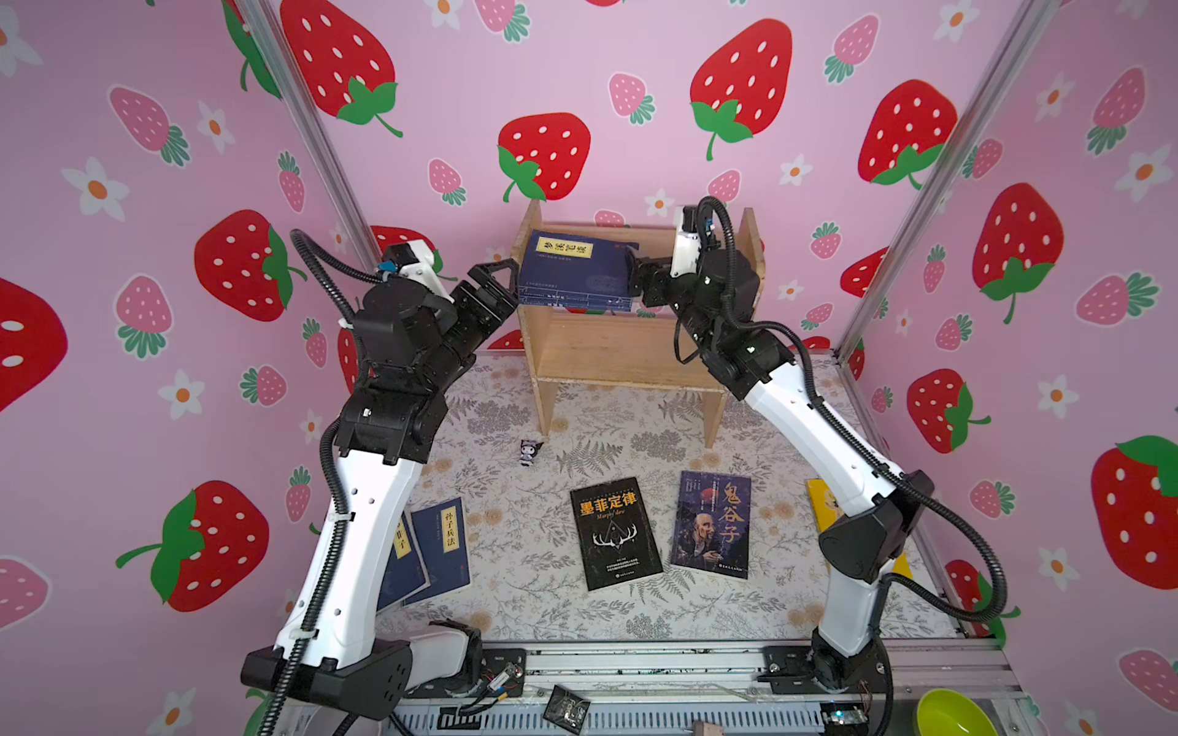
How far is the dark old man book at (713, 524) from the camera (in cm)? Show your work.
Endpoints: (675, 520), (751, 528)
Actual span ≈ 15.2 cm
Span in pixels = √((751 − 675)² + (528 − 520)²) = 76 px
Focal length ≈ 450 px
Distance from the camera = focal length × actual span ÷ span in pixels = 450 × 15.2 ÷ 76 = 90.0 cm
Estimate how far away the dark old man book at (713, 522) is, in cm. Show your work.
Endpoints: (708, 573), (718, 472)
Actual span ≈ 20.8 cm
Span in pixels = √((718 − 708)² + (573 − 472)²) = 101 px
Distance from the camera = focal length × actual span ÷ span in pixels = 450 × 20.8 ÷ 101 = 92.7 cm
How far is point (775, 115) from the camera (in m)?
0.831
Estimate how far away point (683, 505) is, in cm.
94.1
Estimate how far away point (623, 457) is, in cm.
103.2
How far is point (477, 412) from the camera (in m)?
1.118
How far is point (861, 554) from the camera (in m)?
0.491
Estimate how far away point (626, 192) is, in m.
0.949
